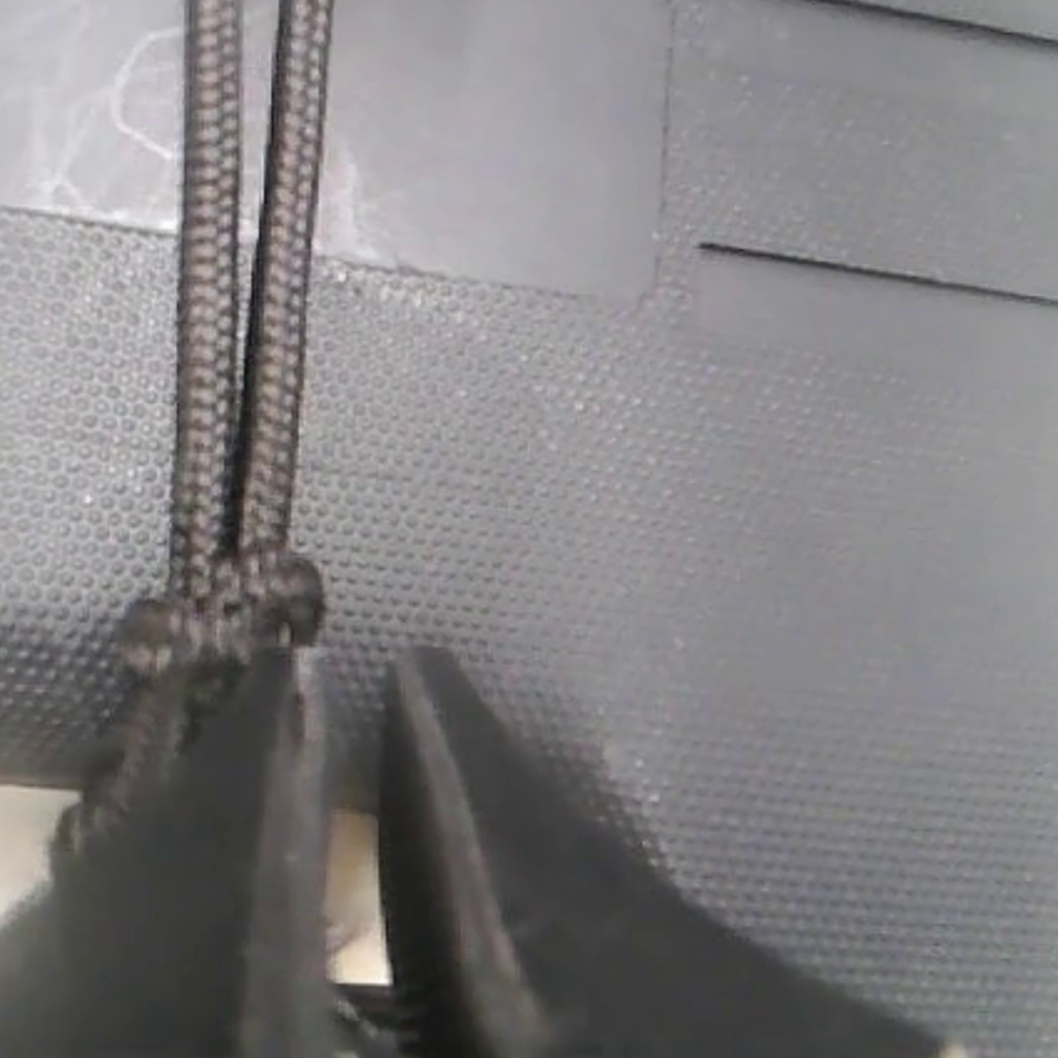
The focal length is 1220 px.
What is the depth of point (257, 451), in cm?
13.4
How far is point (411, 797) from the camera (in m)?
0.10
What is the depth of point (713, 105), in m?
0.16
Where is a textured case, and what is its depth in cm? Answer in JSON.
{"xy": [763, 474], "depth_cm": 14.8}
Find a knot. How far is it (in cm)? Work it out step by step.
Location: (265, 598)
Endpoints: (119, 652), (321, 582)
Span in the image = sqrt((321 - 119)**2 + (652 - 582)**2) = 214 px
Actual span ~ 2.2 cm
Depth = focal length * actual span / span in the image = 1220 * 2.2 / 214 = 12.5 cm
